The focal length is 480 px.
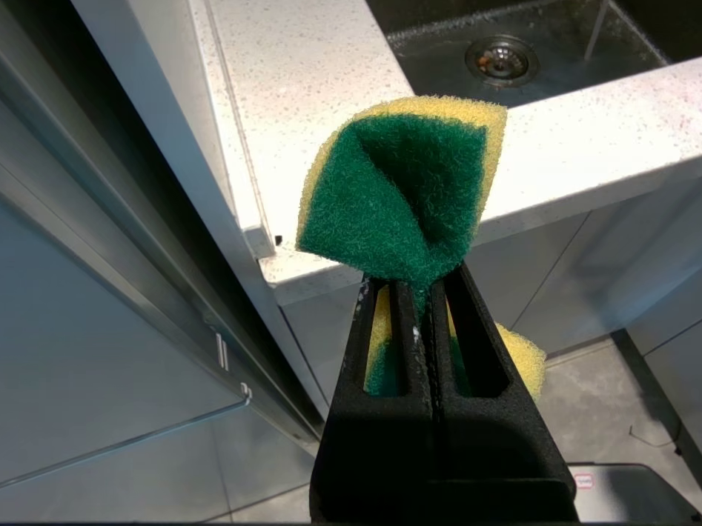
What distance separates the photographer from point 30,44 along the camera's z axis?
0.591 feet

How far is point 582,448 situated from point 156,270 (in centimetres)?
100.3

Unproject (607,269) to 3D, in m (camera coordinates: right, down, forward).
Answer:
(0.347, 0.008, 0.634)

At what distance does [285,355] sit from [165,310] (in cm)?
21.5

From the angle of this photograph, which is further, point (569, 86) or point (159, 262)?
point (569, 86)

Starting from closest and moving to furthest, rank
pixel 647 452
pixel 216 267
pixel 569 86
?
pixel 216 267
pixel 569 86
pixel 647 452

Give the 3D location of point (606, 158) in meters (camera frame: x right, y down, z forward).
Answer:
(0.211, -0.087, 0.386)

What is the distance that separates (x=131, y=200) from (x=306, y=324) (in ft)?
0.746

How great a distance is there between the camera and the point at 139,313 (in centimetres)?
27.7

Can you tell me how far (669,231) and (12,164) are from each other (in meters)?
0.658

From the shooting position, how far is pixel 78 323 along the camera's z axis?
26.8 centimetres

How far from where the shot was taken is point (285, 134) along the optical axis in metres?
0.404

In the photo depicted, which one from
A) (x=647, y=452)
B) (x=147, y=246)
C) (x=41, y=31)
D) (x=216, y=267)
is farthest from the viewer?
(x=647, y=452)

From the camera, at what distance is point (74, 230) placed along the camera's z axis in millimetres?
220

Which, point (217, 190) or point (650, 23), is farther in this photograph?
point (650, 23)

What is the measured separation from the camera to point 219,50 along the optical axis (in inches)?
16.61

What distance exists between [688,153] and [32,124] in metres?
0.452

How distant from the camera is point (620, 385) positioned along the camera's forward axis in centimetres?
104.0

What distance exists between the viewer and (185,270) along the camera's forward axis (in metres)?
0.301

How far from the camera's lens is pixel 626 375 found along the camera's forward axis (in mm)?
1052

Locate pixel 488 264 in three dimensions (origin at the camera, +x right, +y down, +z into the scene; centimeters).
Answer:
(14.0, 0.2, 48.5)

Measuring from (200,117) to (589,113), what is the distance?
0.325 meters
